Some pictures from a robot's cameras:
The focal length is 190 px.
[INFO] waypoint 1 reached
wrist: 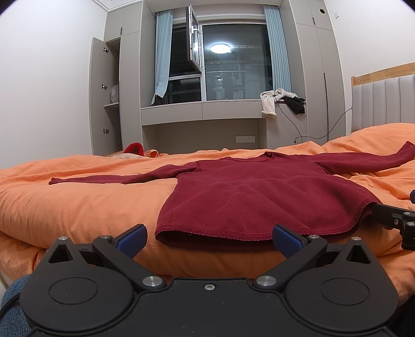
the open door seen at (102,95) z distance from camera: 2.03m
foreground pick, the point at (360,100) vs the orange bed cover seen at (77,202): the orange bed cover seen at (77,202)
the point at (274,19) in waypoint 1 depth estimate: 2.01m
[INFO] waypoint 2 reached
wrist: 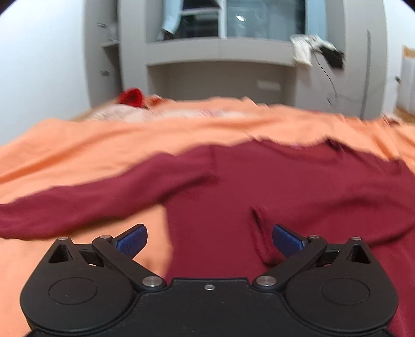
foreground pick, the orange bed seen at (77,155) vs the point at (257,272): the point at (257,272)
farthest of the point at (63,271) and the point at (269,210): the point at (269,210)
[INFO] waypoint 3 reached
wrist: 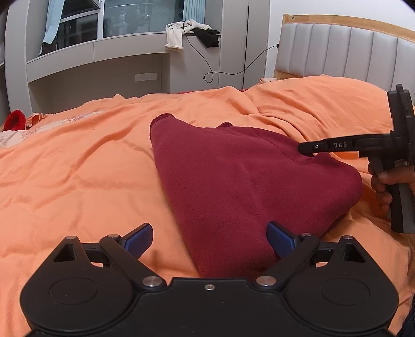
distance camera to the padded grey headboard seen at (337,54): 0.82m
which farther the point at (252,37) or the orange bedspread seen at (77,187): the point at (252,37)
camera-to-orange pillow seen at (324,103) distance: 0.48m
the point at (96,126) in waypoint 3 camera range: 0.44m
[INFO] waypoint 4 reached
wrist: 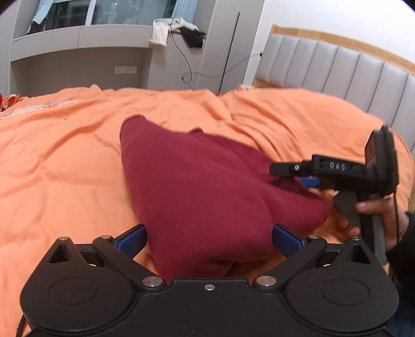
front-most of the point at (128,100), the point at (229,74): the point at (128,100)
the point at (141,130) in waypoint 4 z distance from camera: 0.22m
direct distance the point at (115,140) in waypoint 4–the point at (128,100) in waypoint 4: 0.25m
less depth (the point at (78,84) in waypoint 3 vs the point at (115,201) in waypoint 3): the point at (115,201) in waypoint 3
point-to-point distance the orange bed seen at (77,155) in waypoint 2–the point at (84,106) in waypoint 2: 1.65m
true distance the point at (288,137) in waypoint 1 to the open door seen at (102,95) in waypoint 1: 2.32m
